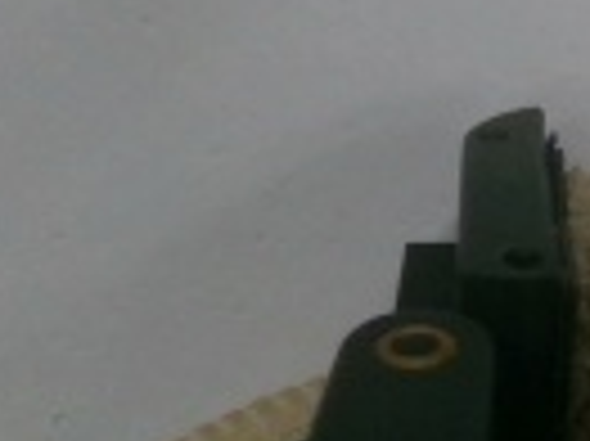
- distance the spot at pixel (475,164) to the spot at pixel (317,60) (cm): 3.5
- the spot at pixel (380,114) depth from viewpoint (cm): 11.3
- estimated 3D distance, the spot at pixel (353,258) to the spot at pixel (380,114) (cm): 1.7
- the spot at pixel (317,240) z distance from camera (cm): 11.1
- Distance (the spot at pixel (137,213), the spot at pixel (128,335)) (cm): 1.3
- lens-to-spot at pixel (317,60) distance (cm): 11.6
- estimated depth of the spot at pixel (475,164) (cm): 8.7
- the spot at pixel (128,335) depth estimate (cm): 11.2
